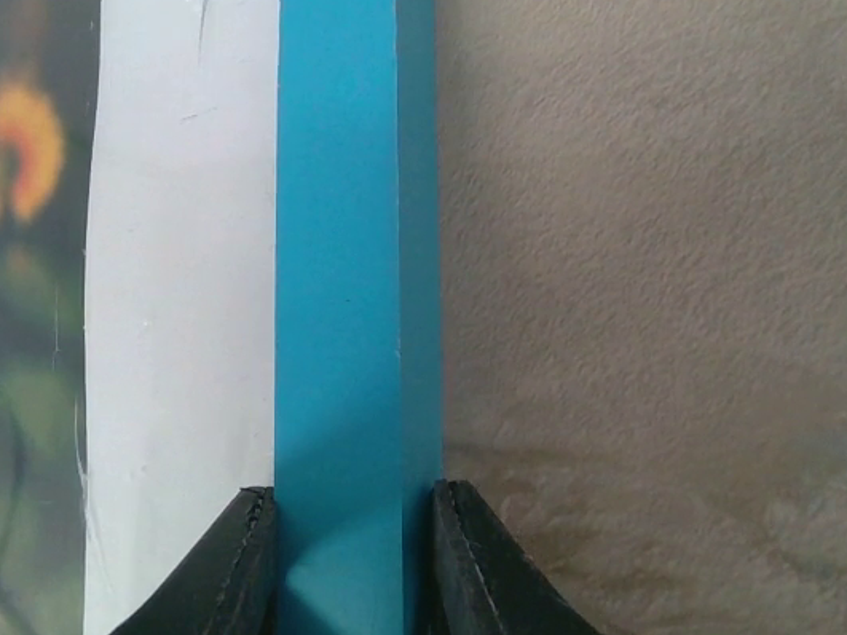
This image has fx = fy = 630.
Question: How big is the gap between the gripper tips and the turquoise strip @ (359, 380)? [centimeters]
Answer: I'd put it at 2.7 centimeters.

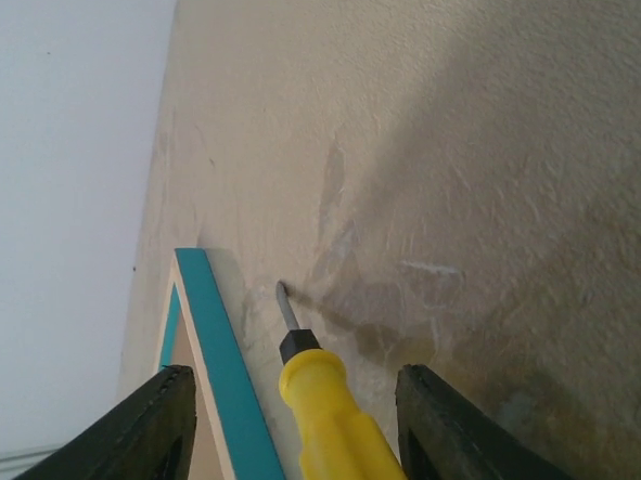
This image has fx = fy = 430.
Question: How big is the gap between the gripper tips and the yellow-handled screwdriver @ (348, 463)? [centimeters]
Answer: I'd put it at 1.9 centimeters.

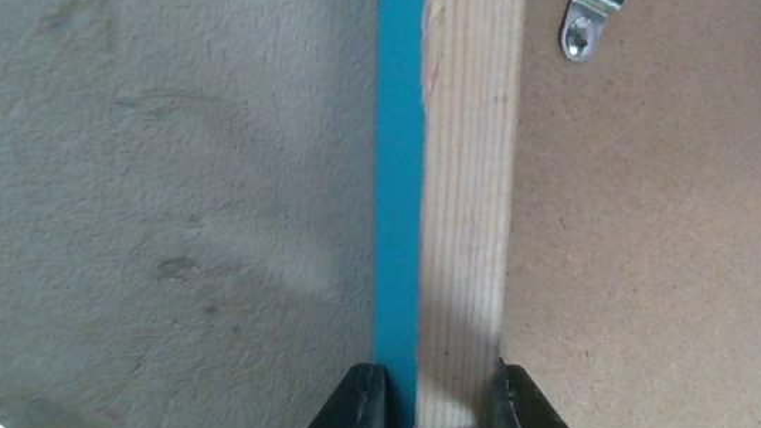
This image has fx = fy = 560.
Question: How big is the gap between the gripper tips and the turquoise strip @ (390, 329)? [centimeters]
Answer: I'd put it at 1.7 centimeters.

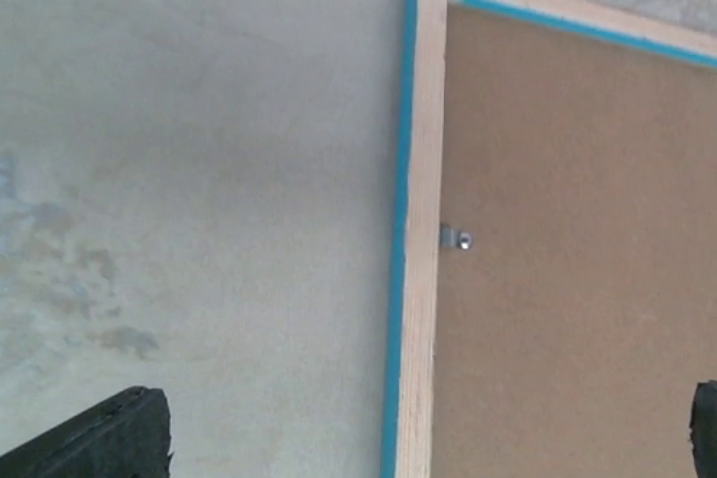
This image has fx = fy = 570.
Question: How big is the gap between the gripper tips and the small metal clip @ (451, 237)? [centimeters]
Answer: I'd put it at 14.7 centimeters.

